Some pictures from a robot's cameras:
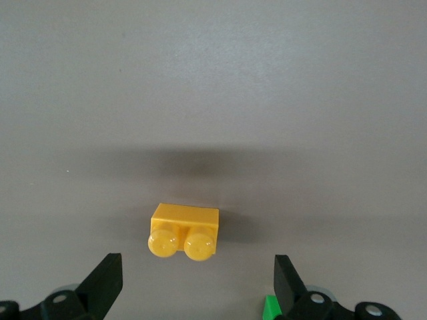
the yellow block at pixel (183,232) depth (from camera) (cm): 23
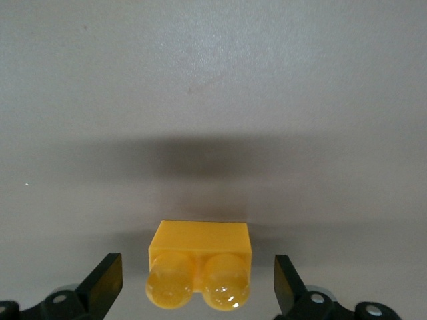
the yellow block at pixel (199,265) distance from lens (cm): 15
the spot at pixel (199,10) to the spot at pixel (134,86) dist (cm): 6
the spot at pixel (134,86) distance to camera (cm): 17
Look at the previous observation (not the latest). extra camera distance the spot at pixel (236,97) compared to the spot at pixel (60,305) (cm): 15
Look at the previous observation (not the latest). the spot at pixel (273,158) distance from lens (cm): 26
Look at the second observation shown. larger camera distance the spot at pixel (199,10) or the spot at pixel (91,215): spot at pixel (91,215)
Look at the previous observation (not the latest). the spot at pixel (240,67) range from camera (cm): 24
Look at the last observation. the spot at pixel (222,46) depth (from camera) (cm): 16
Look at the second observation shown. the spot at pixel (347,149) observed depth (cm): 17
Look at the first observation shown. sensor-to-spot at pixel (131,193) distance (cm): 27
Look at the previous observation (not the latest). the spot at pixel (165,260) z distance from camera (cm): 29
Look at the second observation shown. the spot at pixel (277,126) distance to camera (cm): 17
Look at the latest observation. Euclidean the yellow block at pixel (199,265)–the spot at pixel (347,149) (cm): 12
